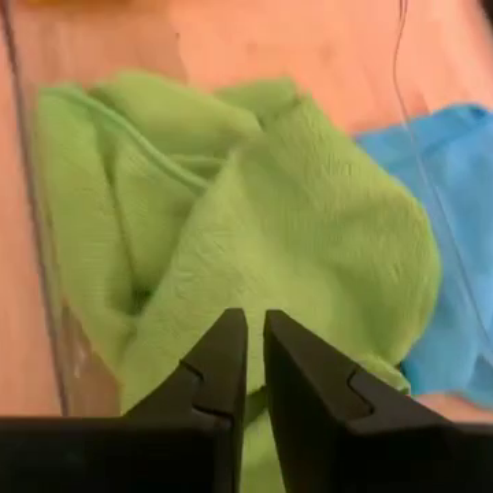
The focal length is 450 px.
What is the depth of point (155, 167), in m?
0.173
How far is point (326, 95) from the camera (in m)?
0.305
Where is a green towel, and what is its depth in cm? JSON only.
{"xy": [223, 207], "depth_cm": 16.3}
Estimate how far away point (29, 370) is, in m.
0.200
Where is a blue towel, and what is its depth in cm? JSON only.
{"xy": [482, 158], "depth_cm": 25.4}
